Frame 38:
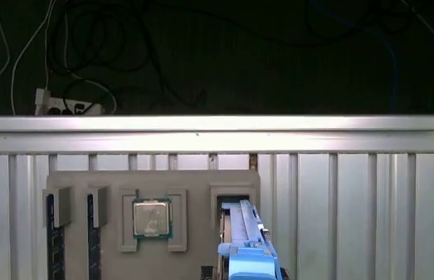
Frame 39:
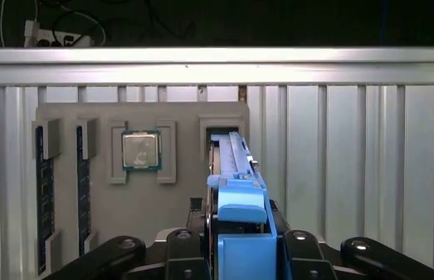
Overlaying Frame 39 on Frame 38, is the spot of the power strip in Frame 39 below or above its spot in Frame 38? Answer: above
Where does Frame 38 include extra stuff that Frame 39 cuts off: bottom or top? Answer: top
